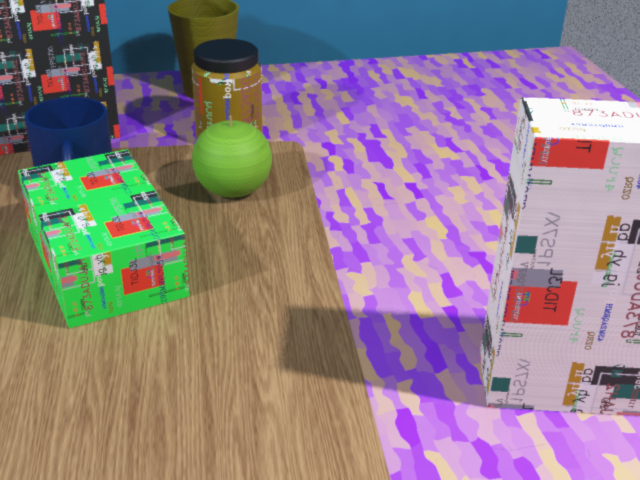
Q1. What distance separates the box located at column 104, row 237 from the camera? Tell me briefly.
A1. 0.699 metres.

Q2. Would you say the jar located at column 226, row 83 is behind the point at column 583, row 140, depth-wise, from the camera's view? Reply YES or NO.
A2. YES

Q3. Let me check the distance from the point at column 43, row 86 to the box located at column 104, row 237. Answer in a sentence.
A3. That's roughly 0.315 metres.

